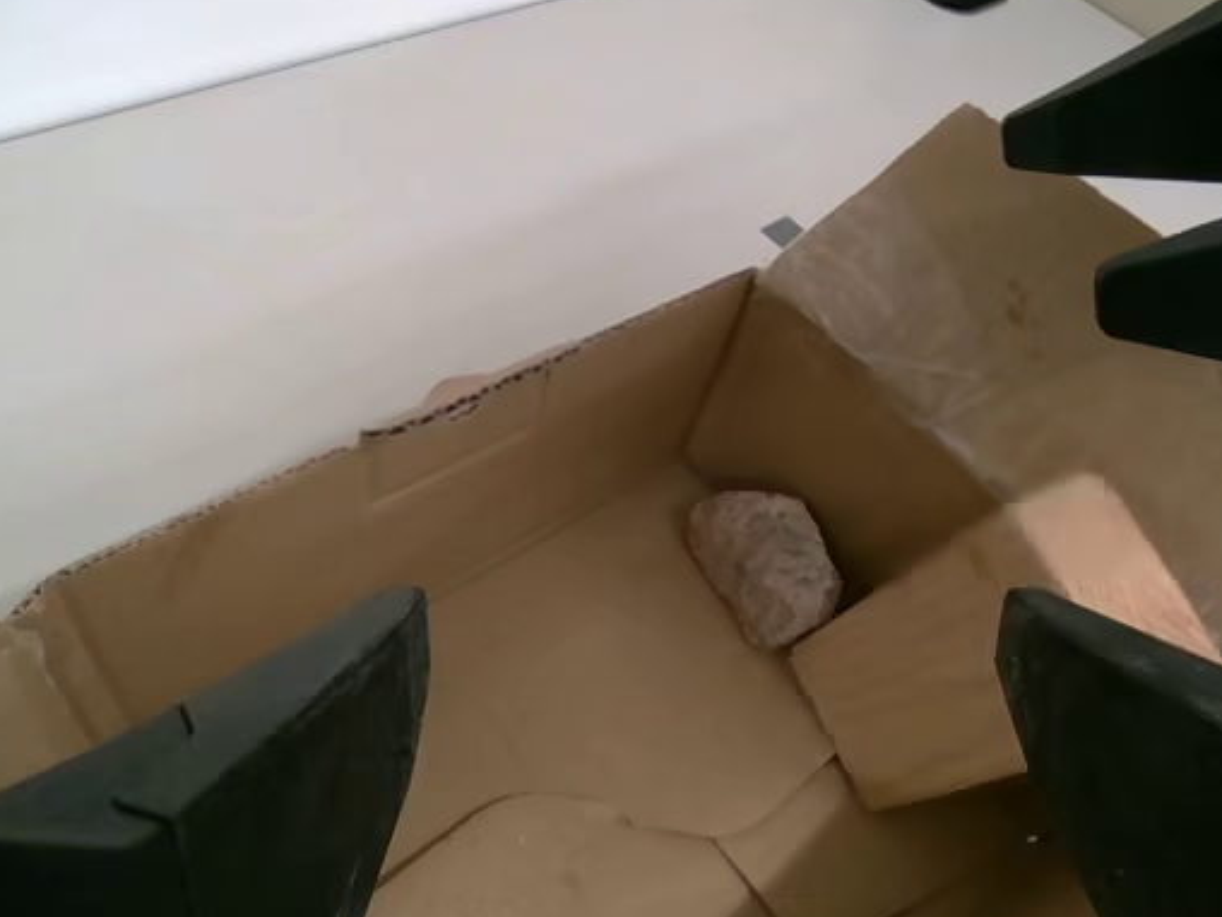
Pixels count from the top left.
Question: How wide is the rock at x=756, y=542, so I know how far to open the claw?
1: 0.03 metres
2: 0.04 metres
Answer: 2

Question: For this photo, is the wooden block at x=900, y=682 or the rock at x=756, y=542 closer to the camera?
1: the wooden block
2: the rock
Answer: 1

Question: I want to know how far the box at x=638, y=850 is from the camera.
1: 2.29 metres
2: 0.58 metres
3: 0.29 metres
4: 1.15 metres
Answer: 3

